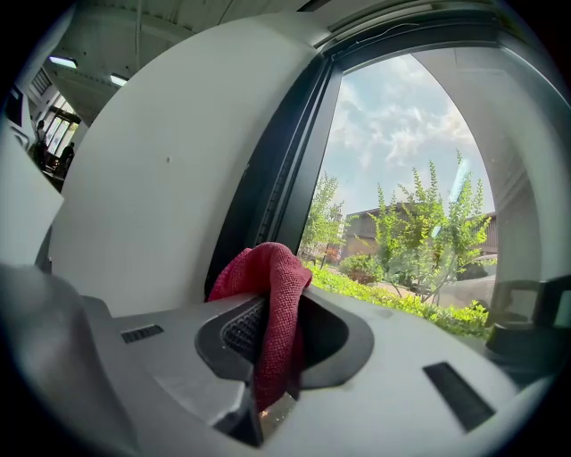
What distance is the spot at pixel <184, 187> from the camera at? Roughly 5.7 in
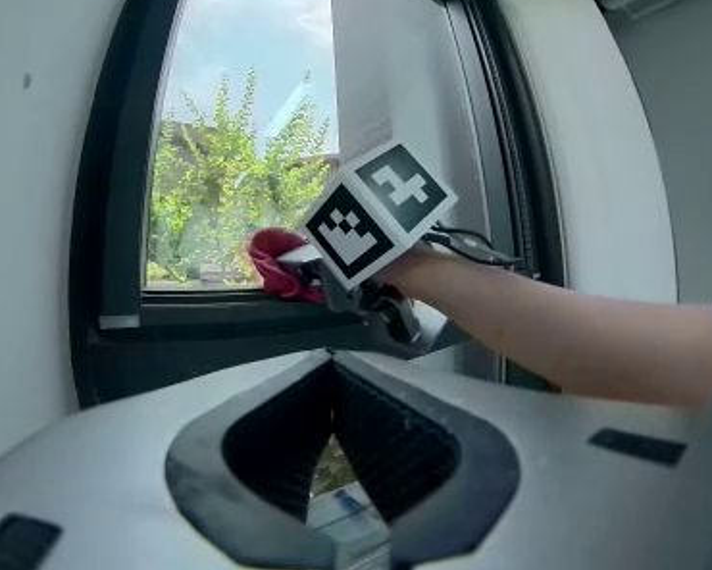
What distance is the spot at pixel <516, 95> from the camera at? Roughly 21.0 in
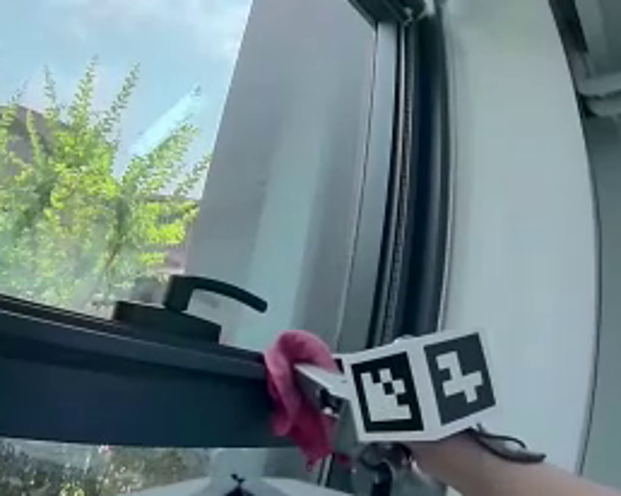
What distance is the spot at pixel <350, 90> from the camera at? Roughly 28.6 in
